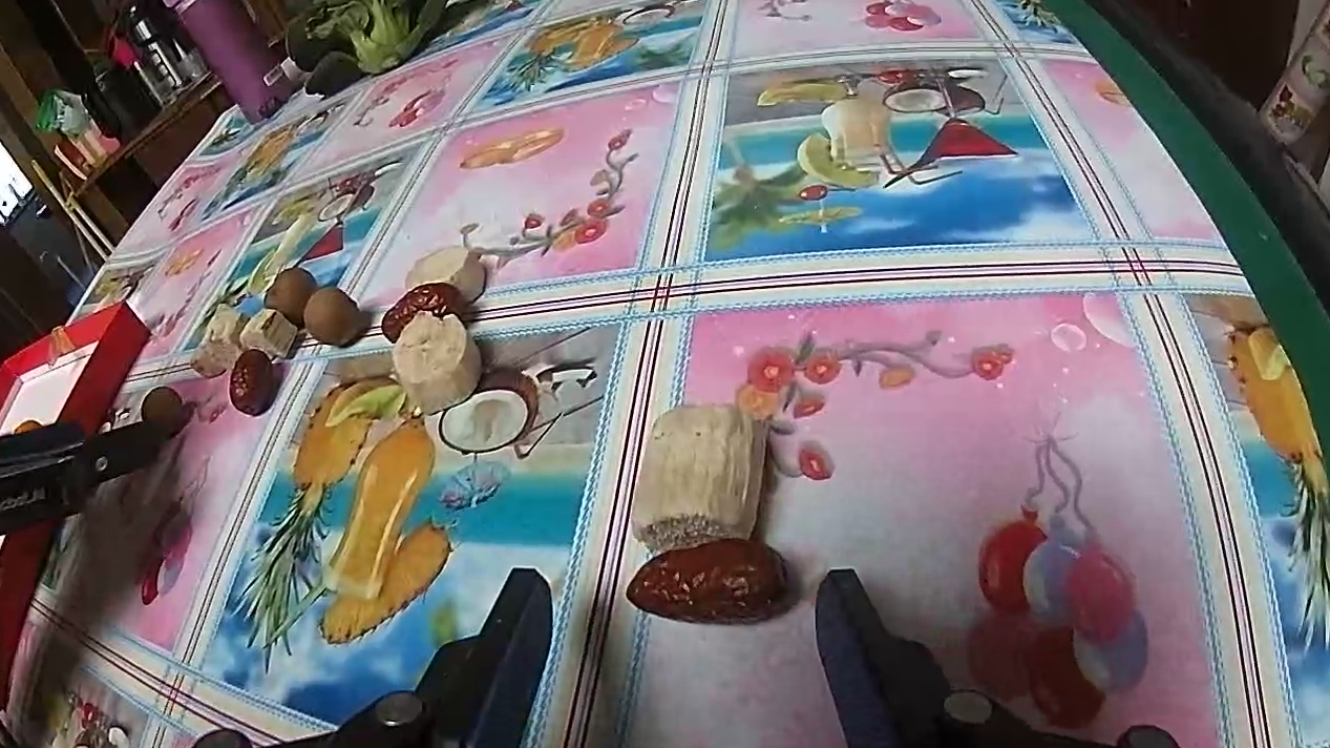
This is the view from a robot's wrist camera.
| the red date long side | 3 cm |
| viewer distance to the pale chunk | 12 cm |
